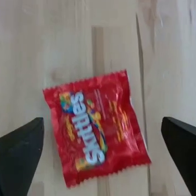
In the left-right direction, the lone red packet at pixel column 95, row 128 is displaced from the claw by 0.3 inches to the left.
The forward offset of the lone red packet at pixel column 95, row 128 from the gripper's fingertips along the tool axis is 1.2 inches.
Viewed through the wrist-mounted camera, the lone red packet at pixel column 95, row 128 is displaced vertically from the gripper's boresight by 0.7 inches down.
